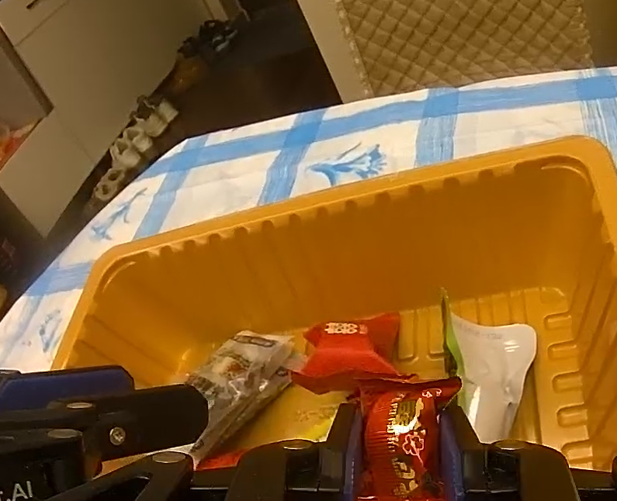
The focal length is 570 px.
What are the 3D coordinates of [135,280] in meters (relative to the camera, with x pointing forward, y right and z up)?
(0.319, -0.099, -0.016)

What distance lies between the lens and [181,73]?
8.728 feet

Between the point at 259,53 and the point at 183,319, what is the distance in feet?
8.414

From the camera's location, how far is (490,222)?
251mm

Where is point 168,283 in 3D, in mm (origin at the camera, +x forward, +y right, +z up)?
(316, -78, -18)

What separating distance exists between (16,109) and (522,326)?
7.566 ft

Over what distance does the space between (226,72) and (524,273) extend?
264.3cm

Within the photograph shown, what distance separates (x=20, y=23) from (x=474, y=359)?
227.4 centimetres

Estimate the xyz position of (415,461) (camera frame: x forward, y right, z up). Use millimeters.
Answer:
(124, 23, -48)

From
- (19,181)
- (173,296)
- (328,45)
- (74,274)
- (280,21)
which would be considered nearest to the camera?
(173,296)

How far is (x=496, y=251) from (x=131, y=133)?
2.337 meters

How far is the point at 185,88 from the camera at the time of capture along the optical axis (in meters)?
2.648

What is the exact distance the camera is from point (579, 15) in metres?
0.854

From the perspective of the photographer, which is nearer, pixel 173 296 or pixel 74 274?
pixel 173 296

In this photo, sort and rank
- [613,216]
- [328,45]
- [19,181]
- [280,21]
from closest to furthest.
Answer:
[613,216] < [328,45] < [19,181] < [280,21]

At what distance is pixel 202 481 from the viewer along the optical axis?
91 millimetres

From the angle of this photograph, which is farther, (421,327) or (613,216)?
(421,327)

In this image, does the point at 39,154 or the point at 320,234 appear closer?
the point at 320,234

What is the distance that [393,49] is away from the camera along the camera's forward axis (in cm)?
101.5

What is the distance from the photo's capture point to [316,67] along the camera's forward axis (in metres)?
2.348

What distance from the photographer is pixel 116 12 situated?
7.784 feet

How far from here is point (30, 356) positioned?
0.412m

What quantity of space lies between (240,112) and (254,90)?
0.145 meters
